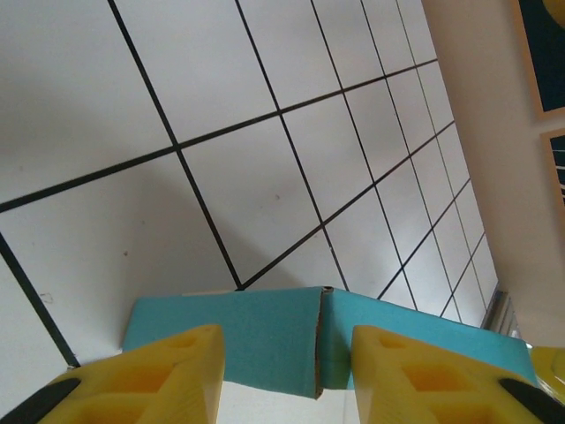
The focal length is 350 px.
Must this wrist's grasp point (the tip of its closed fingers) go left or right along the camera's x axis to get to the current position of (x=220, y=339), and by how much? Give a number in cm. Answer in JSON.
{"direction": "left", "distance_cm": 1.7}

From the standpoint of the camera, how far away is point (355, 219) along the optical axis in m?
0.335

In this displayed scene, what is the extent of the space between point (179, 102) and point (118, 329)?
0.137 meters

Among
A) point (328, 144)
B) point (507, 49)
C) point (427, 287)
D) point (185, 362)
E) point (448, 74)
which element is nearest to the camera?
point (185, 362)

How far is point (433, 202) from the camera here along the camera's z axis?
0.467m

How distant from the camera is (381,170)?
38.1 centimetres

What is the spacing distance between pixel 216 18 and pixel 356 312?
229 millimetres

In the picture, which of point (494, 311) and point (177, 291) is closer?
point (177, 291)

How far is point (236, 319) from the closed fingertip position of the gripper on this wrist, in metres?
0.035

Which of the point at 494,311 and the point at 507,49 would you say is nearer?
the point at 507,49

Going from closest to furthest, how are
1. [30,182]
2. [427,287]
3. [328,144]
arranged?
[30,182]
[328,144]
[427,287]

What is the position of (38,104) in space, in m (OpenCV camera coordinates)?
(-0.115, -0.052, 0.164)

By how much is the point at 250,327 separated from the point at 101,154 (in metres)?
0.127

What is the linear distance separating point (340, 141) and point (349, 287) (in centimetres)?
13.7

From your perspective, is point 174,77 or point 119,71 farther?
point 174,77

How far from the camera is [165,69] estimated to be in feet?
0.700

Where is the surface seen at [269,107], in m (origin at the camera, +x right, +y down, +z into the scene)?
(-0.009, -0.083, 0.273)

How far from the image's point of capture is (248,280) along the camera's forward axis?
239 millimetres

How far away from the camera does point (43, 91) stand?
16.7 cm

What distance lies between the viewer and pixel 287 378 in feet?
0.324

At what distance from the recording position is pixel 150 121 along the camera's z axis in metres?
0.203

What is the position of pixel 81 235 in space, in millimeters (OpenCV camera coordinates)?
(-98, 11, 171)

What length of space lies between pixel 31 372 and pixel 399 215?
0.353 meters

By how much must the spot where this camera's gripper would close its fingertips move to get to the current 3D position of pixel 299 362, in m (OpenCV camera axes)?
(0.004, 0.008, 0.004)

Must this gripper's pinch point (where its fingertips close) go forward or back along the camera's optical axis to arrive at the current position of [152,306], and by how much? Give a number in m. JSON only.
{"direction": "forward", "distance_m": 0.078}

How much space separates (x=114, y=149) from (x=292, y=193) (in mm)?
137

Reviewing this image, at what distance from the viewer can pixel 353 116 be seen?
0.355m
